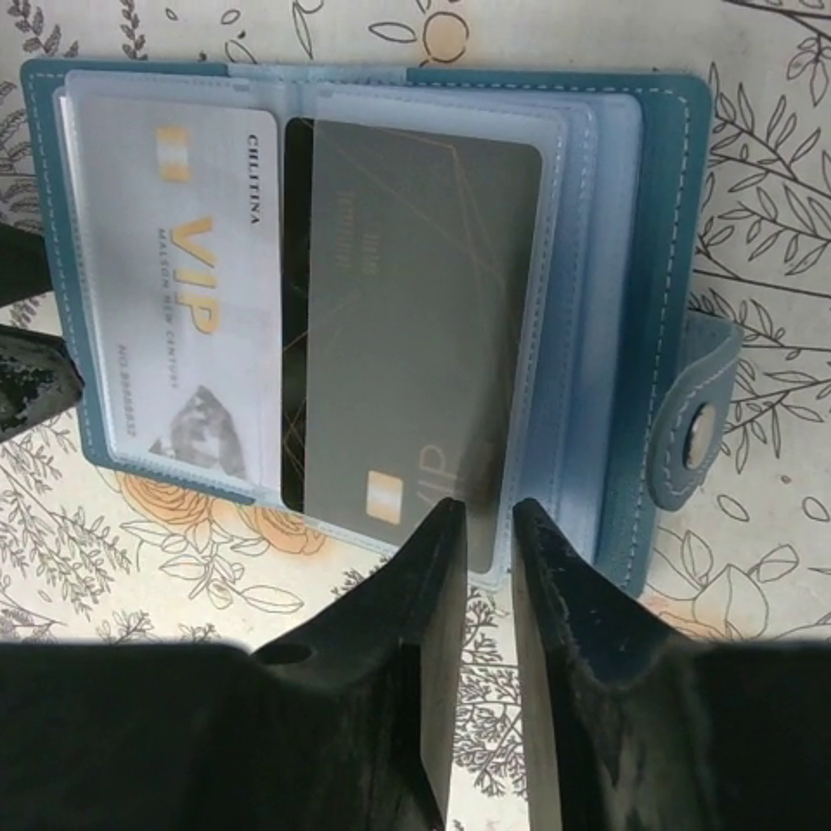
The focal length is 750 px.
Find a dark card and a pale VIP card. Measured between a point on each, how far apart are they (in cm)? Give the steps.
Dark card: pixel (426, 198), depth: about 14.0 cm
Pale VIP card: pixel (175, 172), depth: about 16.0 cm
Offset across the image: about 5.7 cm
Depth offset = 16.0 - 14.0 = 2.0 cm
Straight-line distance = sqrt(offset across the image^2 + depth offset^2) = sqrt(5.7^2 + 2.0^2) = 6.0 cm
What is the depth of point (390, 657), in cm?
7.3
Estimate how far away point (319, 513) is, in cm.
17.5
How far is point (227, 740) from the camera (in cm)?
3.2
